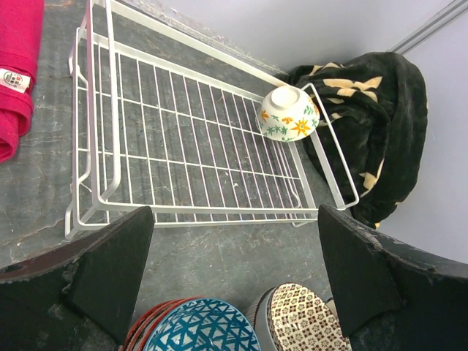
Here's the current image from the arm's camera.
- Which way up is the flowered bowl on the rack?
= It is upside down.
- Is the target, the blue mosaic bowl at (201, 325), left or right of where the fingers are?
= left
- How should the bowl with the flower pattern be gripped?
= Gently, by its sides
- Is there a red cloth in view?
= Yes, there is
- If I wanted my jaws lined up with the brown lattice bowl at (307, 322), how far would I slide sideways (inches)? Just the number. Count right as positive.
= +3.3
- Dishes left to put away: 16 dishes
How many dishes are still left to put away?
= 16 dishes
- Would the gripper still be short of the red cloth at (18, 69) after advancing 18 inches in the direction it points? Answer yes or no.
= no
